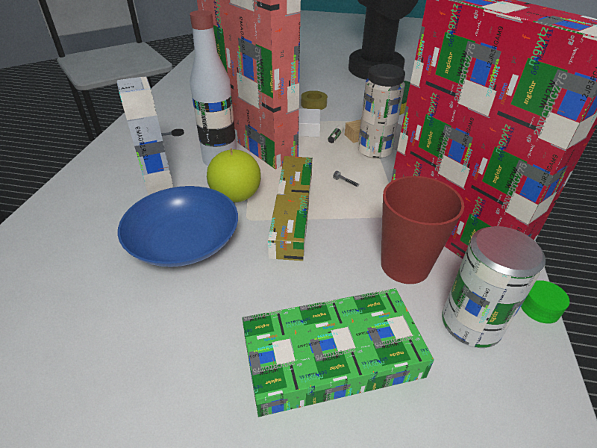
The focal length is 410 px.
farther object (the bolt at [339, 175] | the box at [291, 210]): The bolt
the spot at [382, 46] distance from lens: 37.3 in
camera depth of the can at [491, 285]: 15.0 in
est. distance the box at [291, 210] to the can at [491, 285]: 10.6 in
